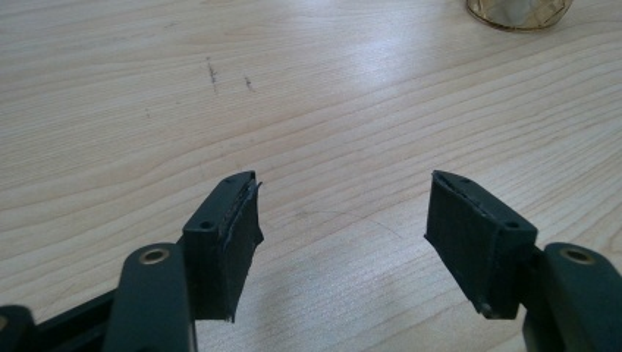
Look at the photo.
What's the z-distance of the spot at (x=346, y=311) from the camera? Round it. about 12 cm
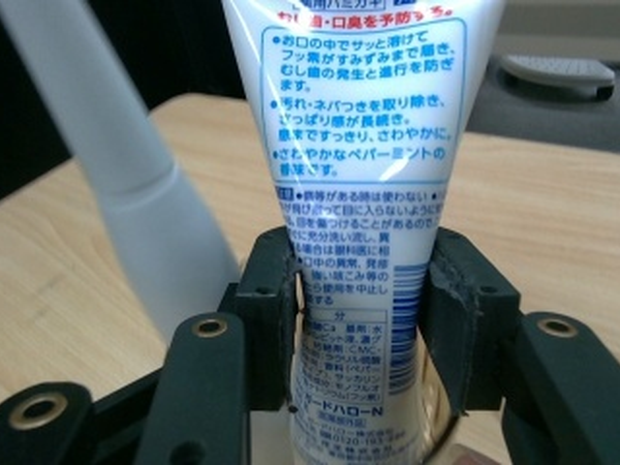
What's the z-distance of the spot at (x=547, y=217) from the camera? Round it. about 27 cm
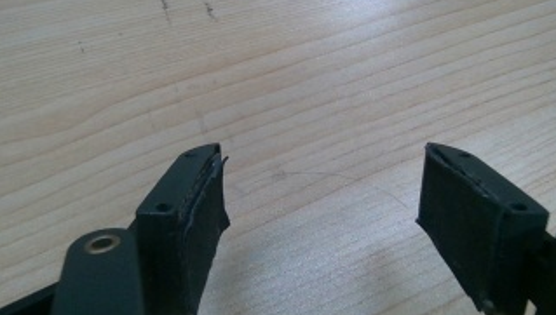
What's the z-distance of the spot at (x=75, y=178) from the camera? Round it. about 14 cm
